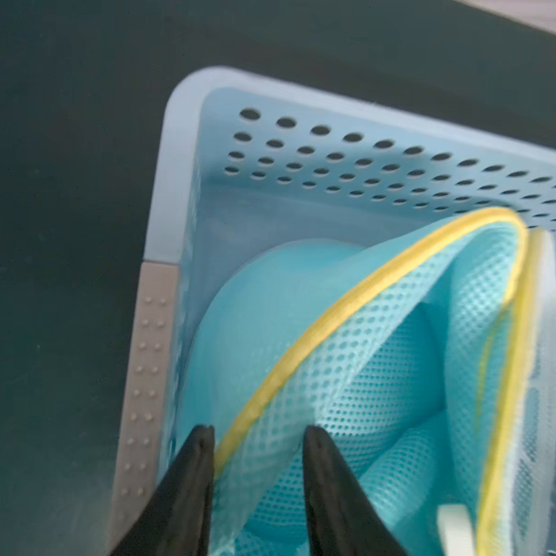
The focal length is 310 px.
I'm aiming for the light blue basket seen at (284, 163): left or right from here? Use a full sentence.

Aligning the TCP with the light blue basket seen at (284, 163) requires a shift to the right.

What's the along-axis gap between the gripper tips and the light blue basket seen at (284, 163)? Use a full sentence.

The fingertips would draw level with the light blue basket seen at (284, 163) after a forward move of 0.096 m.

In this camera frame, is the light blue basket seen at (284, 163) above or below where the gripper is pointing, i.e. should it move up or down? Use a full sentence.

To point right at the light blue basket seen at (284, 163), the image-frame shift for the gripper is up.

